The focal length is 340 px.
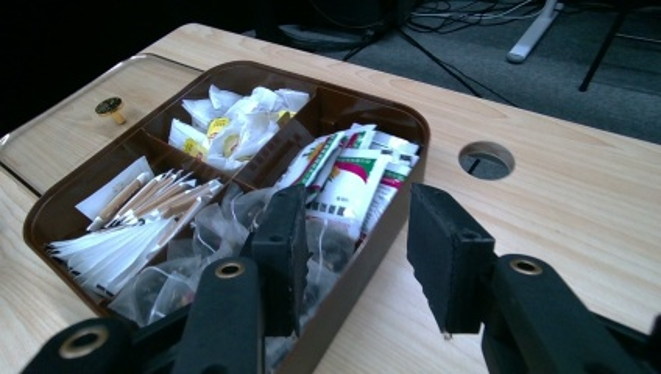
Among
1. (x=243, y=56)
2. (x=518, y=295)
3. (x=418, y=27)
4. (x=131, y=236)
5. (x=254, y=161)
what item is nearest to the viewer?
(x=518, y=295)

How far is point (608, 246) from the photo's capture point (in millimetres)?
253

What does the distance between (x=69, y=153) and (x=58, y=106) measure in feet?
0.397

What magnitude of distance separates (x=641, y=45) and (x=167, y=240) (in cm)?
199.2

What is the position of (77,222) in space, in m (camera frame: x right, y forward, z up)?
(-0.215, 0.286, -0.030)

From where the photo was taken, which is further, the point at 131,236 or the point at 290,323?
the point at 131,236

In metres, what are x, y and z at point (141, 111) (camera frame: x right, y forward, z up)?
(-0.245, 0.438, 0.098)

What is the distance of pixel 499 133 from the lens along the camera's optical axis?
33.8 centimetres

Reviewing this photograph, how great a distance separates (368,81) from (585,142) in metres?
0.235

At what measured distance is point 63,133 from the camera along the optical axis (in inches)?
17.04

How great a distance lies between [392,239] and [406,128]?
0.098 m

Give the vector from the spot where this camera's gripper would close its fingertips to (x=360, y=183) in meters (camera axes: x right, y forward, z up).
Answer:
(0.015, 0.147, 0.009)

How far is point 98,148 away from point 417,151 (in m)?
0.370

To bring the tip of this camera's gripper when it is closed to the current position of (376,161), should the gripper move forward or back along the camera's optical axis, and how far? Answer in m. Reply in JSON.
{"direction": "forward", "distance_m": 0.150}

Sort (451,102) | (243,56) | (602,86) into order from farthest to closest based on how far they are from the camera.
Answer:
(602,86)
(243,56)
(451,102)

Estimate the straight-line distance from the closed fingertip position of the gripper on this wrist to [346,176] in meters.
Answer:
0.157

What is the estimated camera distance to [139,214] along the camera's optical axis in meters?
0.278

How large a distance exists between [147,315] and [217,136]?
156mm

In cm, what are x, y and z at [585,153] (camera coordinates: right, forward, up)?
(23.5, 30.9, 3.1)

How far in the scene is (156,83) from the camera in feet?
1.560

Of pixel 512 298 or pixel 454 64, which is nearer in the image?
pixel 512 298

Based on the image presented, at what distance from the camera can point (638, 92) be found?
4.194 ft

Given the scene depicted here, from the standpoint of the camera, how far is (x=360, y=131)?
0.987ft

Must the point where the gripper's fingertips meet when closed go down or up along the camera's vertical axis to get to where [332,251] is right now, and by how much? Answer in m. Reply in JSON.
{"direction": "down", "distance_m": 0.036}

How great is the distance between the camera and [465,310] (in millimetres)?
75

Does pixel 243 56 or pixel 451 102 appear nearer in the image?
pixel 451 102

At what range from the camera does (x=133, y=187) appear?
300 mm
